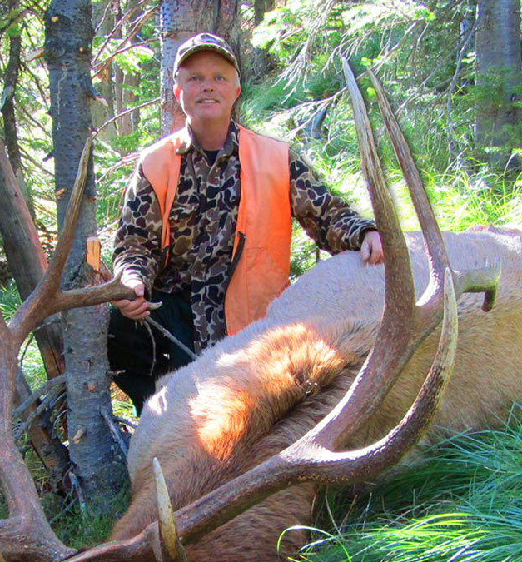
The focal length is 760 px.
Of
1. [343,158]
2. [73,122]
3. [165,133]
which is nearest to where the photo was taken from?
[73,122]

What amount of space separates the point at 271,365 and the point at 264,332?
1.48ft

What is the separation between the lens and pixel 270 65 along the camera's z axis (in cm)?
1947

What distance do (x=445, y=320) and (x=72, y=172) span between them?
8.47ft

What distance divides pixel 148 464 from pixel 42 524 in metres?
0.75

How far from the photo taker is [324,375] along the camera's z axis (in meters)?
3.55

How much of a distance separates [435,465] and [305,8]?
785 centimetres

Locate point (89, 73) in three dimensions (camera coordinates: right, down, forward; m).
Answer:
(-0.97, -1.16, 4.29)

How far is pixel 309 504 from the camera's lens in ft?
10.9

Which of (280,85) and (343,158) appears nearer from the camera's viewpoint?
(343,158)

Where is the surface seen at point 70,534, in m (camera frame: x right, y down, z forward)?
(-1.08, 1.45, 4.17)

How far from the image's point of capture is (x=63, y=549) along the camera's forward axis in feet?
9.44

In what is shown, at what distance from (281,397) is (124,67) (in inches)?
289

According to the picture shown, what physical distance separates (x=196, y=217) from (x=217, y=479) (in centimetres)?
224

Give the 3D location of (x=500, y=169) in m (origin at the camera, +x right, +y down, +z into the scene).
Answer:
(2.24, -1.04, 7.46)

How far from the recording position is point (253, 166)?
496cm

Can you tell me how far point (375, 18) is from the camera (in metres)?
9.94

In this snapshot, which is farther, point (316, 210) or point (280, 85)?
point (280, 85)

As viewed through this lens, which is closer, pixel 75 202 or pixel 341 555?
pixel 341 555

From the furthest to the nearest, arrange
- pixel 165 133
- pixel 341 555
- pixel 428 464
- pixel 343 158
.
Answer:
pixel 343 158 > pixel 165 133 > pixel 428 464 > pixel 341 555

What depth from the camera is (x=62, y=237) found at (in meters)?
3.82

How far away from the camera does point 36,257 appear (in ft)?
15.6

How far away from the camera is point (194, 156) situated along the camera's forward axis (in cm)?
495
